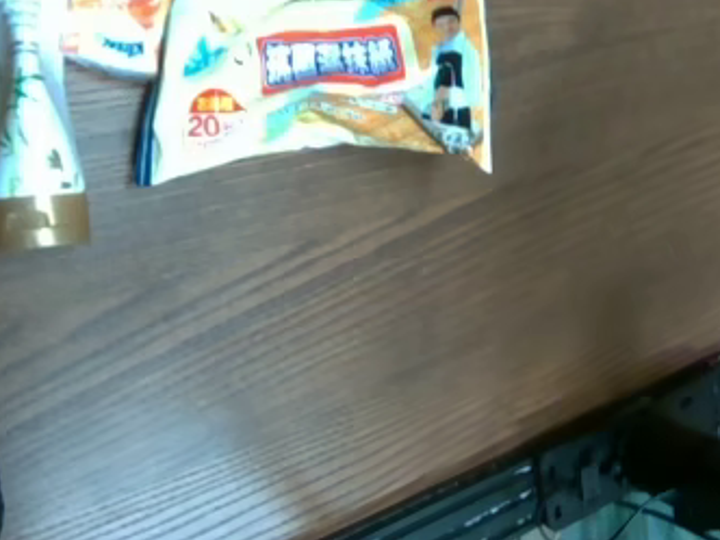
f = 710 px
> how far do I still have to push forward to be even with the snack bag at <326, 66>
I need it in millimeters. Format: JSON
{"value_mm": 334}
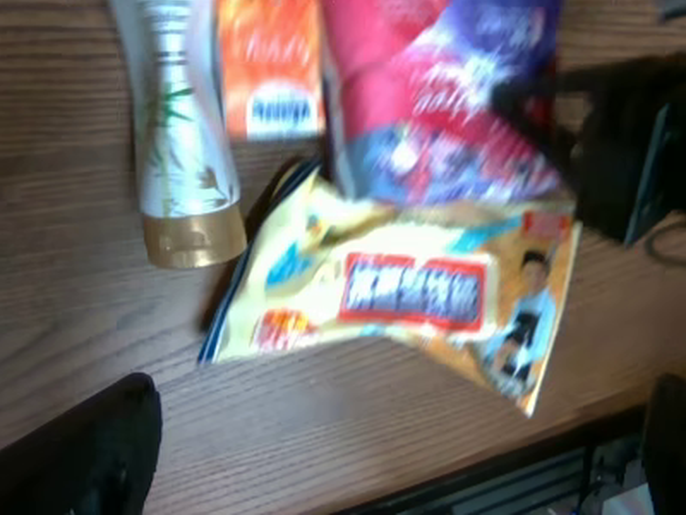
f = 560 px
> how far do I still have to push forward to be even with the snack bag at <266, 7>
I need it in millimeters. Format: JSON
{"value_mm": 202}
